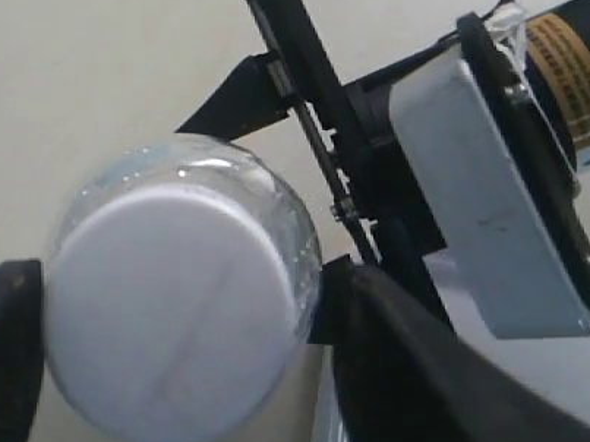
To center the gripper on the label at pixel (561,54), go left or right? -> Right, judging by the image.
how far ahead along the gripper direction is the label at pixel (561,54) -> About 0.118 metres, forward only.
